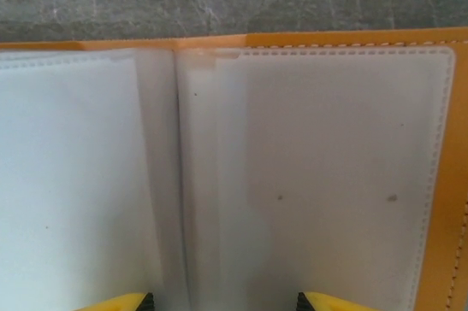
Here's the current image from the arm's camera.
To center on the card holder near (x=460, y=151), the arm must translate right.
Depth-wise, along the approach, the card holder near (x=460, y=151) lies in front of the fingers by 0.3 in.
